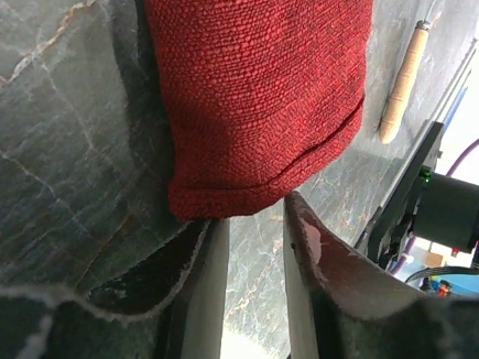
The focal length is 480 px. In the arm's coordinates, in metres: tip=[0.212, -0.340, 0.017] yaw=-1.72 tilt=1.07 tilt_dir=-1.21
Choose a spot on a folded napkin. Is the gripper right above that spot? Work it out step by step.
Folded napkin: pixel (264, 43)
Spot straight below the gripper: (224, 193)
Gap right in the picture ≈ -0.021 m, ignoring height (the point only appears right of the landing spot because of the viewpoint)
Gap up in the picture ≈ 0.057 m
Picture right, in the arm's axes = (cos(yaw), sin(yaw)) = (cos(-1.72), sin(-1.72)) = (-0.149, -0.989)
Picture up, in the arm's axes = (-sin(yaw), cos(yaw)) = (0.989, -0.149)
Move = gap right · picture right + gap up · picture up = -0.021 · (-0.149, -0.989) + 0.057 · (0.989, -0.149) = (0.060, 0.012) m
New position = tip + move = (0.212, -0.340) + (0.060, 0.012) = (0.272, -0.328) m
Length of the move = √(0.060² + 0.012²) = 0.061 m
Lined up (within 0.02 m)? 0.061 ≥ 0.02, so no
